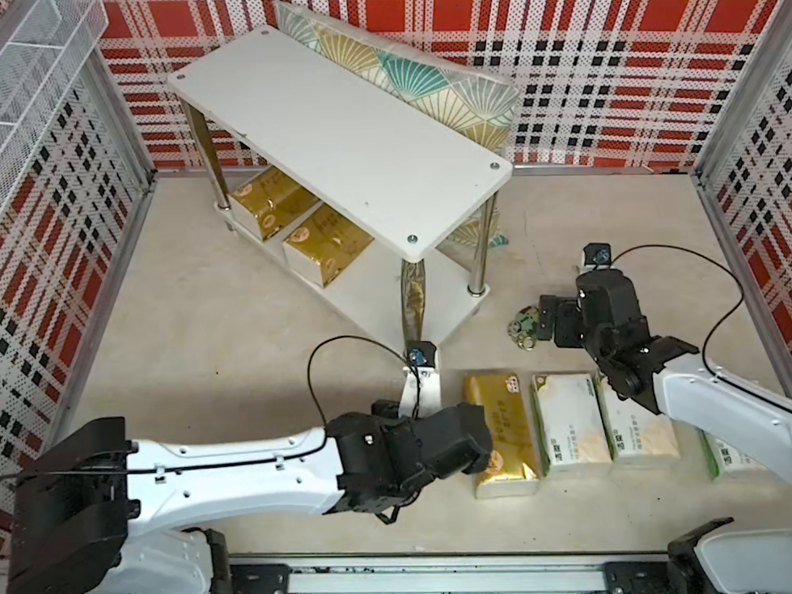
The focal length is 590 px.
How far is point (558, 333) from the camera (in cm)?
82.6
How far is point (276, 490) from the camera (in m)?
0.487
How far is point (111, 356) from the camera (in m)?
0.980
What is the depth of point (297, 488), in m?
0.496
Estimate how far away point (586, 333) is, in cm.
77.6
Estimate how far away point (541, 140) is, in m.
1.261
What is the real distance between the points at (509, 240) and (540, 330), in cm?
29.2
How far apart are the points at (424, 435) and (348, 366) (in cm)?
40.3
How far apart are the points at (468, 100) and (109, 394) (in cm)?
71.2
